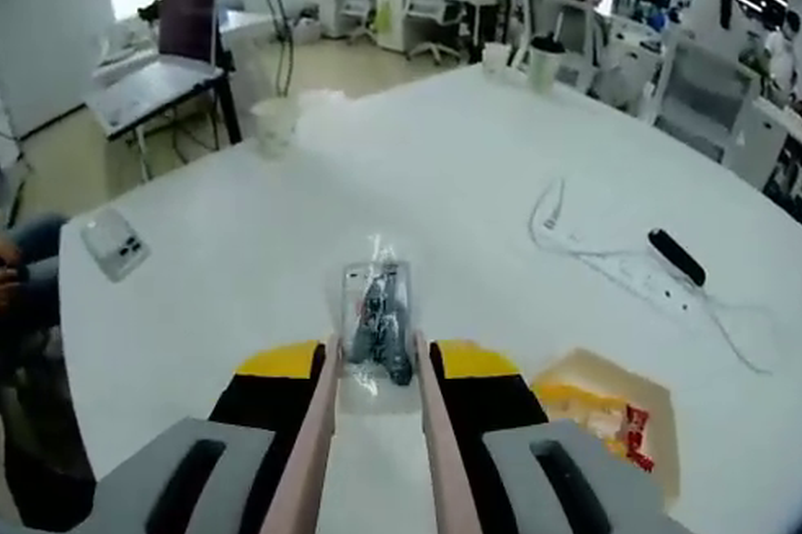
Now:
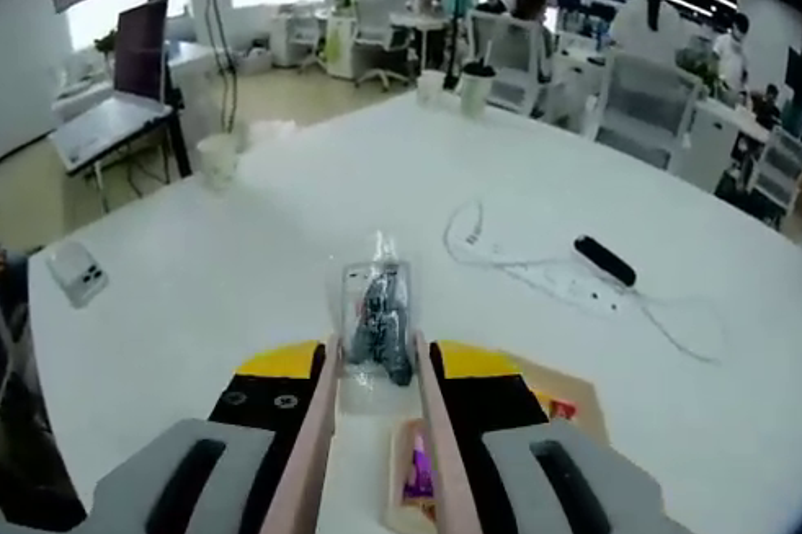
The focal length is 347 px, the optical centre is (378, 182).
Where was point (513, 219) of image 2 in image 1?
[588, 205]
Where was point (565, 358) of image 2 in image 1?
[640, 359]
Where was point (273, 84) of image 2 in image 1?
[322, 54]
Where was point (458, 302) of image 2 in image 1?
[536, 292]
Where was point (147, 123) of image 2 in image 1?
[197, 85]
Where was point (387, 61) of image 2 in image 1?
[440, 35]
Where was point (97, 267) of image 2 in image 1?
[136, 238]
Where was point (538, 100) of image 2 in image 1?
[592, 83]
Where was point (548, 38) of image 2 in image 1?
[601, 20]
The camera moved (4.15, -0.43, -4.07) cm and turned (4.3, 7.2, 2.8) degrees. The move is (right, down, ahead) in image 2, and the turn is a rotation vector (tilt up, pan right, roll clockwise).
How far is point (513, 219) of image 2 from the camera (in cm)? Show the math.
In image 1: (588, 205)
Lens distortion: too large to triangulate
Estimated depth ~ 52.5 cm
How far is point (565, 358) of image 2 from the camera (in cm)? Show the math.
In image 1: (640, 359)
Lens distortion: too large to triangulate
Estimated depth ~ 30.7 cm
